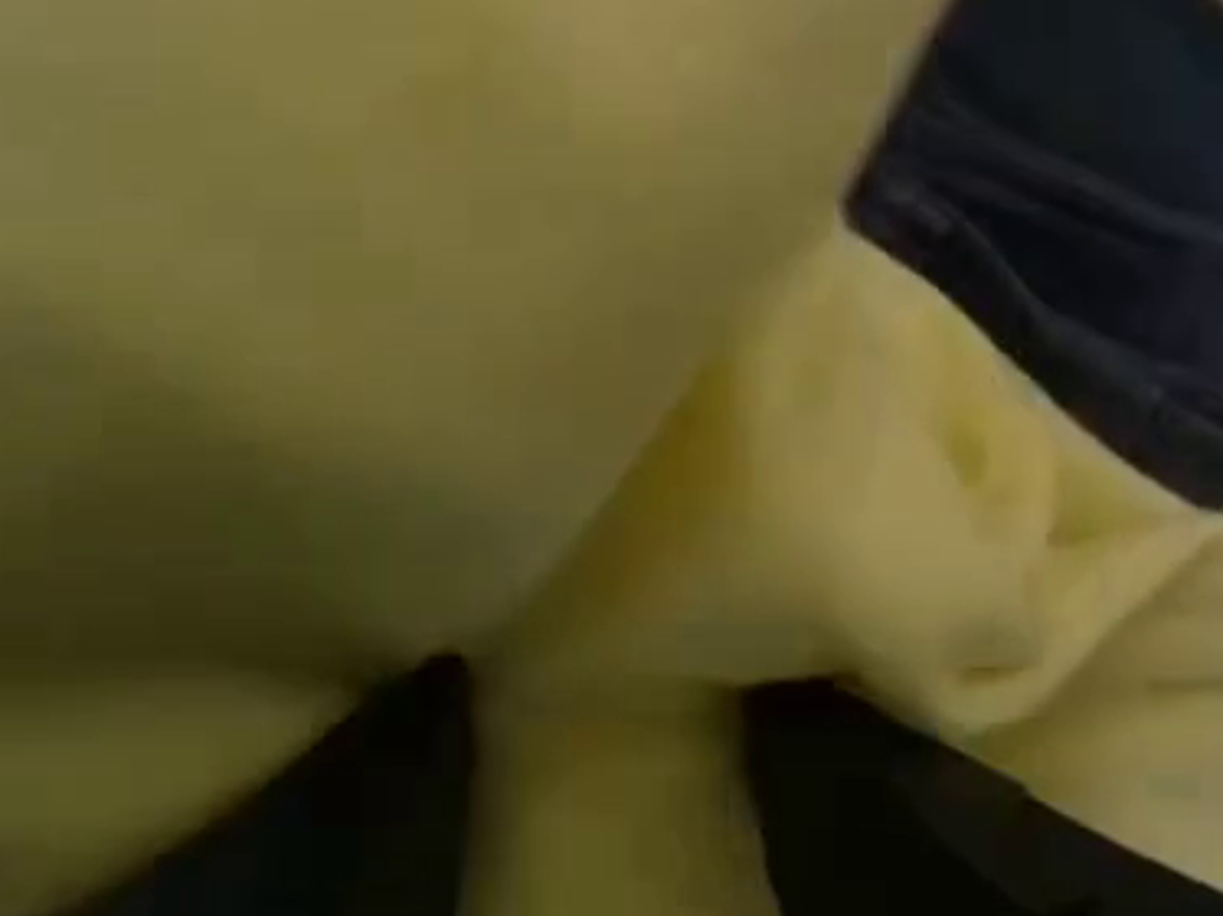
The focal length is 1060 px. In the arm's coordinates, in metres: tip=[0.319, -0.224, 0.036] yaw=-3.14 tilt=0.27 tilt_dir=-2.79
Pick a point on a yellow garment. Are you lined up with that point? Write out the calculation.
Yellow garment: at (603, 839)
Where the gripper would land: (626, 723)
Offset right in the picture: about -0.005 m
Offset up in the picture: about -0.009 m
Picture right, in the arm's axes = (cos(yaw), sin(yaw)) = (cos(-3.14), sin(-3.14)) = (-1.000, -0.002)
Picture up, in the arm's axes = (-sin(yaw), cos(yaw)) = (0.002, -1.000)
Move = offset right * picture right + offset up * picture up = -0.005 * (-1.000, -0.002) + (-0.009) * (0.002, -1.000) = (0.005, 0.009) m
Goal = tip + move = (0.319, -0.224) + (0.005, 0.009) = (0.324, -0.215) m
Length of the move = sqrt(0.005^2 + 0.009^2) = 0.010 m
Lined up (within 0.02 m)? 0.010 < 0.02, so yes
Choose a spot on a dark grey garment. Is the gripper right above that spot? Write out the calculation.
Dark grey garment: at (1175, 430)
Where the gripper would land: (626, 723)
Offset right in the picture: about 0.082 m
Offset up in the picture: about 0.025 m
Picture right, in the arm's axes = (cos(yaw), sin(yaw)) = (cos(-3.14), sin(-3.14)) = (-1.000, -0.002)
Picture up, in the arm's axes = (-sin(yaw), cos(yaw)) = (0.002, -1.000)
Move = offset right * picture right + offset up * picture up = 0.082 * (-1.000, -0.002) + 0.025 * (0.002, -1.000) = (-0.082, -0.025) m
Goal = tip + move = (0.319, -0.224) + (-0.082, -0.025) = (0.237, -0.249) m
Length of the move = sqrt((-0.082)^2 + (-0.025)^2) = 0.086 m
Lined up (within 0.02 m)? 0.086 >= 0.02, so no
